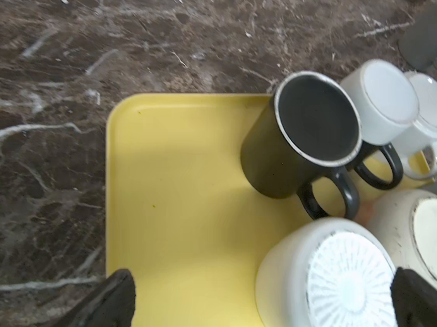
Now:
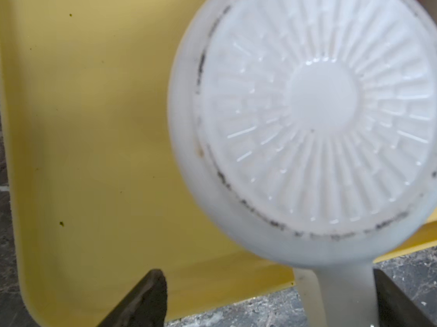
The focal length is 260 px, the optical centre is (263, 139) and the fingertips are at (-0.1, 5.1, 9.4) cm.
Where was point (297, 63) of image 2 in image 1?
[342, 273]
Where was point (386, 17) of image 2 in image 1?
[376, 259]
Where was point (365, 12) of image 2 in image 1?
[368, 255]
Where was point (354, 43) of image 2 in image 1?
[364, 268]
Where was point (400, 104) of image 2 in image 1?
[381, 303]
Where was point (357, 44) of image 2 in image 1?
[365, 269]
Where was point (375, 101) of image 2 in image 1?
[371, 299]
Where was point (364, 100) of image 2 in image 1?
[367, 298]
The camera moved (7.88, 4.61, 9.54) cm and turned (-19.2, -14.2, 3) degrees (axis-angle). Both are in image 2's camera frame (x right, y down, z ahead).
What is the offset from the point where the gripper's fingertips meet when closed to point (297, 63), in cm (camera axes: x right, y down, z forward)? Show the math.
Match in image 1: (342, 273)
Lens distortion: small, but non-square pixels can throw off triangulation
Depth by eye ≈ 7.4 cm
Right of the camera ≈ 1.0 cm
Down from the camera ≈ -2.0 cm
From the fingertips = (right, down, depth) - fingertips = (1.0, -2.0, 7.4) - (-0.1, 5.1, 9.4) = (1.1, -7.1, -2.0) cm
Between the fingers? no
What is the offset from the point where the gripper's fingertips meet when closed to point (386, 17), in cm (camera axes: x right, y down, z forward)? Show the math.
Match in image 1: (376, 259)
Lens distortion: small, but non-square pixels can throw off triangulation
Depth by eye ≈ 7.6 cm
Right of the camera ≈ 3.6 cm
Down from the camera ≈ -3.3 cm
From the fingertips = (right, down, depth) - fingertips = (3.6, -3.3, 7.6) - (-0.1, 5.1, 9.4) = (3.7, -8.4, -1.8) cm
Between the fingers? no
